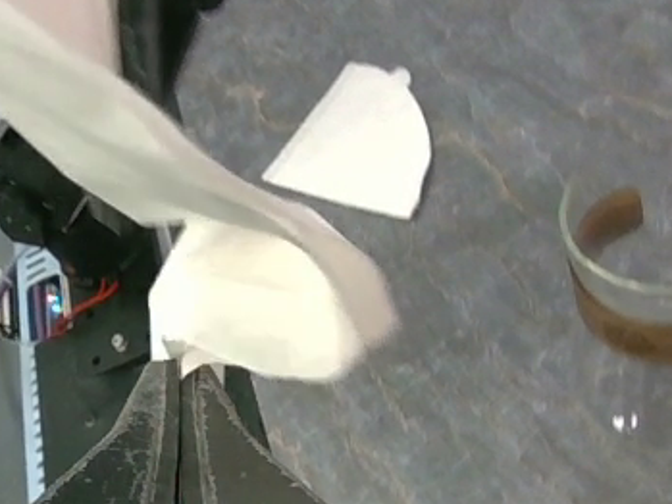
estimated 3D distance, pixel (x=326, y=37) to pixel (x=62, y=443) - 0.363 meters
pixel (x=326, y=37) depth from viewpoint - 0.652 meters
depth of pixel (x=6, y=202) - 0.460 meters
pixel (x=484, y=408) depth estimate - 0.441 meters
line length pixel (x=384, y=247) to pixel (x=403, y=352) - 0.076 meters
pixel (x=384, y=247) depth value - 0.520 meters
